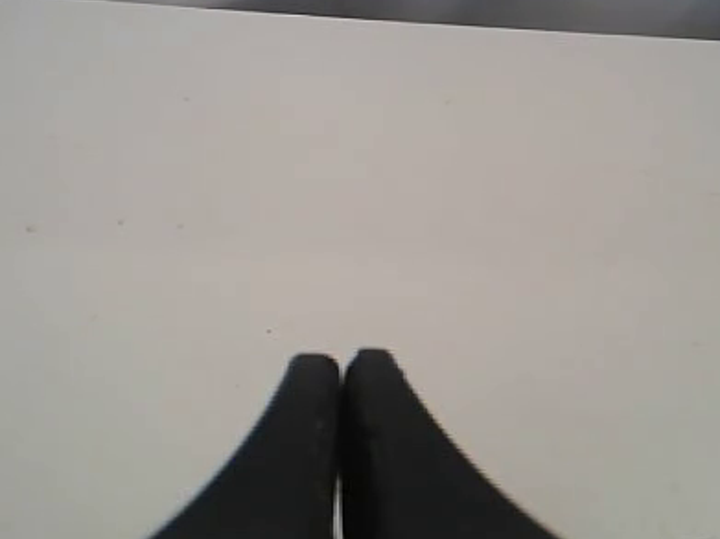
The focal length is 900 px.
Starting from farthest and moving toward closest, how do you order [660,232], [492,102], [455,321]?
1. [492,102]
2. [660,232]
3. [455,321]

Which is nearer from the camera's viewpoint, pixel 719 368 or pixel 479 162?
pixel 719 368

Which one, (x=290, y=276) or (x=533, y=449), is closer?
(x=533, y=449)

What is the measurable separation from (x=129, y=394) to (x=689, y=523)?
0.21 meters

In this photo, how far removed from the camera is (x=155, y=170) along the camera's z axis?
1.602ft

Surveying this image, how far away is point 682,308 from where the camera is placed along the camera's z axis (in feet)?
1.40

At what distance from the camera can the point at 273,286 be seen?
418mm

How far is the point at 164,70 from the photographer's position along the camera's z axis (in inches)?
23.05

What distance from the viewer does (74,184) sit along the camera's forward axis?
472 millimetres

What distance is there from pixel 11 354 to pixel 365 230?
17.6 centimetres

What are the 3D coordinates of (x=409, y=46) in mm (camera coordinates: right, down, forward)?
(35, -159, 638)

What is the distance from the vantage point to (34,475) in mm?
328

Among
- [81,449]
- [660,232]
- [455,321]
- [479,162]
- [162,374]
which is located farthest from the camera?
[479,162]

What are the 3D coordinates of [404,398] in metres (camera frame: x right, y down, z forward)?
(0.005, 0.014, 0.101)

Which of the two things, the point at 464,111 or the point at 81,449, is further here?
the point at 464,111

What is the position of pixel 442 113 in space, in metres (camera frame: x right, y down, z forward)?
(0.052, -0.098, 0.562)

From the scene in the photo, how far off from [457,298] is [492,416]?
7.2 centimetres

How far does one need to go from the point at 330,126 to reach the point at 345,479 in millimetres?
449

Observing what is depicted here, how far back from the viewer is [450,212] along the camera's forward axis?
0.47 m

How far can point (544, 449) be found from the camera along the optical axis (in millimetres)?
354

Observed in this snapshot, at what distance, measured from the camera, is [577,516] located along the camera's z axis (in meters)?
0.33

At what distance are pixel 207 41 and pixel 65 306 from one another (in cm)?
29.0
